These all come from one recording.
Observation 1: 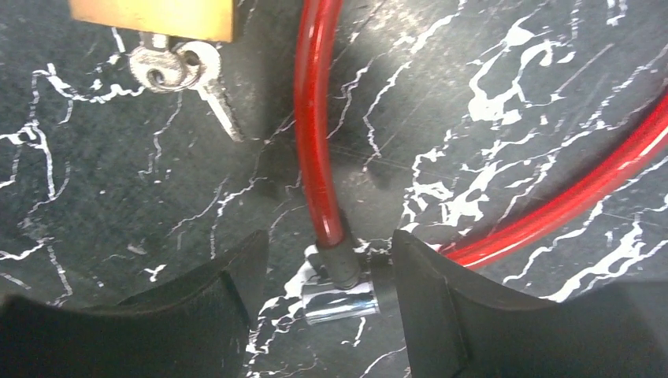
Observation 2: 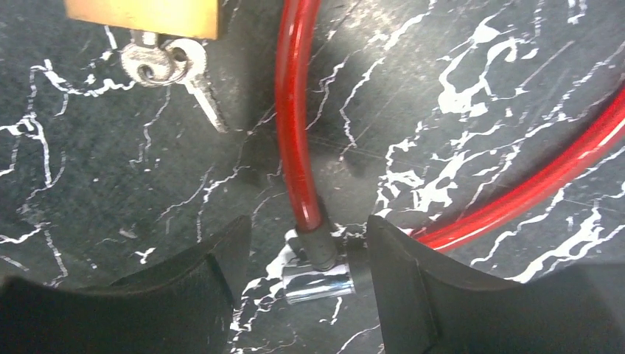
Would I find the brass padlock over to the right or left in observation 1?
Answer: Left.
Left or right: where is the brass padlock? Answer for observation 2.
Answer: Left.
